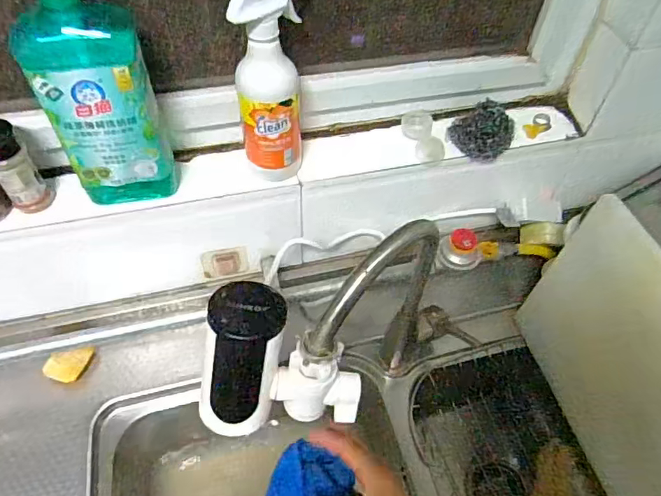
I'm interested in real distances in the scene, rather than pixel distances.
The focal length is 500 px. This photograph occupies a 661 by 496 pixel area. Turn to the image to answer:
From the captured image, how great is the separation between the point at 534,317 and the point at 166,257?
1.691 ft

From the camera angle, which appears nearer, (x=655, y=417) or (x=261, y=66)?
(x=261, y=66)

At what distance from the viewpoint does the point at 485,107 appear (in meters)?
0.61

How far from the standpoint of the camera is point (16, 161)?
1.685 ft

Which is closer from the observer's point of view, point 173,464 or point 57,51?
point 57,51

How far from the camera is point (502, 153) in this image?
25.15 inches

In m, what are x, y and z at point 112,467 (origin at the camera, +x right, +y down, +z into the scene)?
(-0.266, 0.268, 0.627)

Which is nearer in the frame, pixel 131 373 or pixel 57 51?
pixel 57 51

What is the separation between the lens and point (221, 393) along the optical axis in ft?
1.35

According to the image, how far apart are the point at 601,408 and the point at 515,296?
197 mm

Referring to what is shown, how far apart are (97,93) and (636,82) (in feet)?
2.08

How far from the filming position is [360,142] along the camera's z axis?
649 millimetres

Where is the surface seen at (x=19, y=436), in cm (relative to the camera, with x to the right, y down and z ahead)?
(-40.3, 24.4, 66.9)

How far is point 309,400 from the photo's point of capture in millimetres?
439

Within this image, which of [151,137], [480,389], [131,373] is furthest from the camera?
[480,389]

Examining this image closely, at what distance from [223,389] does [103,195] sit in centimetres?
27.4

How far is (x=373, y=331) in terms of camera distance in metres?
0.80

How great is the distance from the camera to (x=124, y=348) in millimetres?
707

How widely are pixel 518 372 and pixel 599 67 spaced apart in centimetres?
43.2

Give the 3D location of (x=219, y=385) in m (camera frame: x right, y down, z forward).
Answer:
(-0.089, 0.111, 0.411)

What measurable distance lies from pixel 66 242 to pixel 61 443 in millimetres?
254

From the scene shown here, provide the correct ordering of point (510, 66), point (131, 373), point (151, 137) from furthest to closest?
1. point (131, 373)
2. point (510, 66)
3. point (151, 137)

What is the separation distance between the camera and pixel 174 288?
70.8 centimetres
